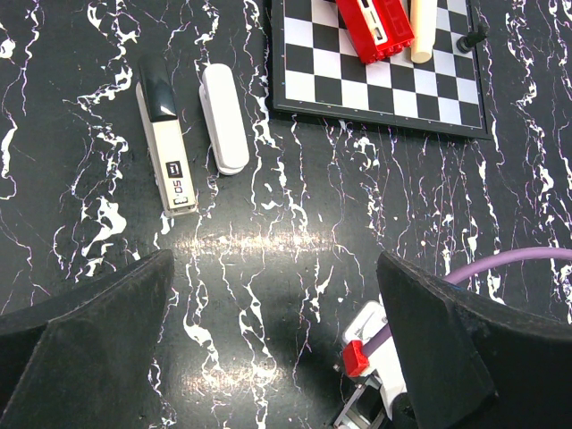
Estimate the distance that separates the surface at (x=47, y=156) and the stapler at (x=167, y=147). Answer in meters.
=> It's about 0.119 m.
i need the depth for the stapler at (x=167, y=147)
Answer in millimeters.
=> 322 mm or so.
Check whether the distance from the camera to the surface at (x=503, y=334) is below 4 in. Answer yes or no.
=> Yes
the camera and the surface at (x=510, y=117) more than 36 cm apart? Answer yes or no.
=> Yes
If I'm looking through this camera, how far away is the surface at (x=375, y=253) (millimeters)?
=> Depth: 419 mm.
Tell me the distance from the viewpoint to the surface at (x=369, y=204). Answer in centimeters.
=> The camera is 42.8 cm from the surface at (x=369, y=204).
